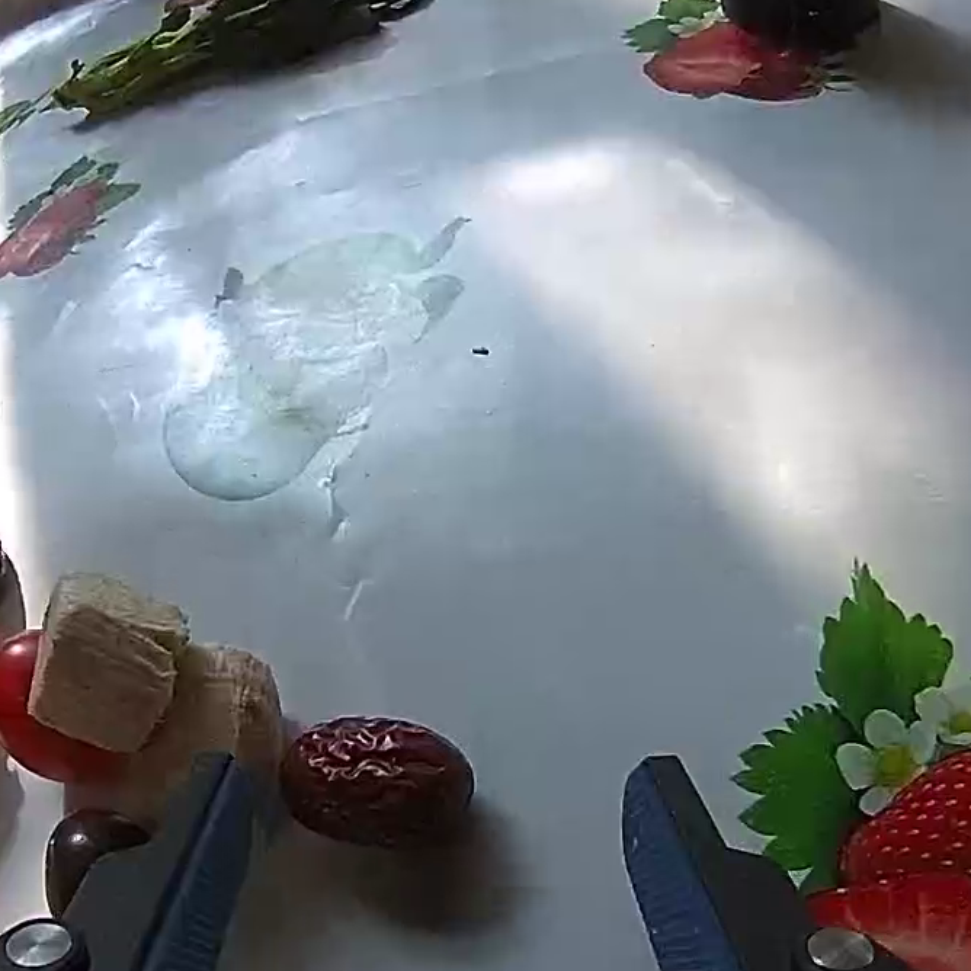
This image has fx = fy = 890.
Suppose the wrinkled dark red date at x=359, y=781 was accidentally set down in the red tomato at x=45, y=755's spot. To return it, should it go left or right in this view?
right

In image pixel coordinates, with x growing rightward, does the red tomato at x=45, y=755 have a larger x value than the wrinkled dark red date?
no

